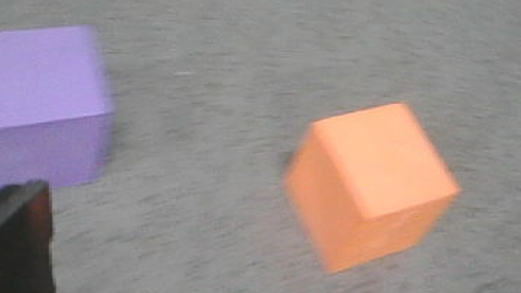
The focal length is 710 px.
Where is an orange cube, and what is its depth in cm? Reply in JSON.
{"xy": [370, 184], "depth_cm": 35.3}
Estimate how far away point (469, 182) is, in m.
0.454
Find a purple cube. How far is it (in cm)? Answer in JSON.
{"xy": [36, 97], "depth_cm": 33.5}
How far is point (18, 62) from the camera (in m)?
0.347
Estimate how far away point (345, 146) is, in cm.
36.5
